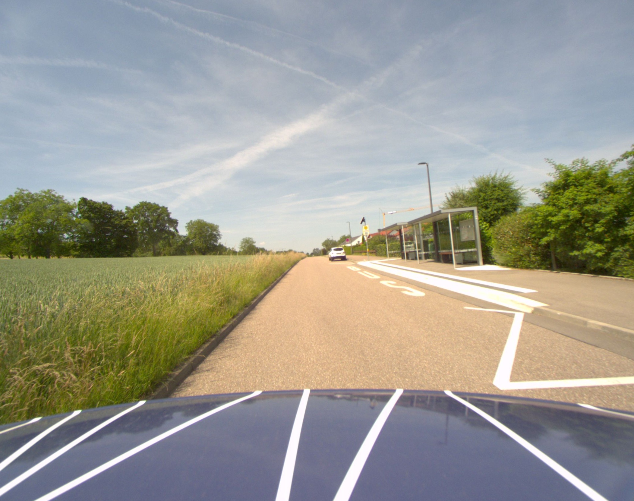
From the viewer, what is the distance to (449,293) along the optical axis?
8574mm

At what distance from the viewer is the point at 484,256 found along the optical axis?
12.6 m

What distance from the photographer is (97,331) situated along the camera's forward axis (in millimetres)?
2656

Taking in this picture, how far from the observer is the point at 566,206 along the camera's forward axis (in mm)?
8053

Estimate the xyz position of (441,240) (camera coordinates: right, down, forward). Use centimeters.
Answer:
(706, -58, 1589)

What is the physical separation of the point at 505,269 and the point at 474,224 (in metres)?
2.41

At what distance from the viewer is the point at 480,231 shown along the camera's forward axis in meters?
13.0

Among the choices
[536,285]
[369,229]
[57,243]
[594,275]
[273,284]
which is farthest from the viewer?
[57,243]

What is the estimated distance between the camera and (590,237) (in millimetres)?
7708

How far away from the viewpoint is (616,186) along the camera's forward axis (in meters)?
7.16

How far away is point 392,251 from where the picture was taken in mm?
27039

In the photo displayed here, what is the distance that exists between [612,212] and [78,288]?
13.0 metres

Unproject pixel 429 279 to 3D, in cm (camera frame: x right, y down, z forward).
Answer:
(429, 112, 1065)

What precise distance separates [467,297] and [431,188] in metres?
11.2

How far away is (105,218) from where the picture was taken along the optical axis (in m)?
56.0

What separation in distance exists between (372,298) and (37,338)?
7522 mm

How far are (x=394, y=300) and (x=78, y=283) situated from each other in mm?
8659

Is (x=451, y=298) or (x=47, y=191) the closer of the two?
(x=451, y=298)

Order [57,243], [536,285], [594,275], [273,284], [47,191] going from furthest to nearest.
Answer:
[47,191] > [57,243] > [273,284] > [594,275] > [536,285]

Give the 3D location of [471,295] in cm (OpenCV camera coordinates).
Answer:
(415, 120, 752)

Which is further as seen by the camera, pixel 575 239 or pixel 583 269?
pixel 583 269

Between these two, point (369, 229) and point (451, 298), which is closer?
point (451, 298)

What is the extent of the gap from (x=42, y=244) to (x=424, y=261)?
223 feet
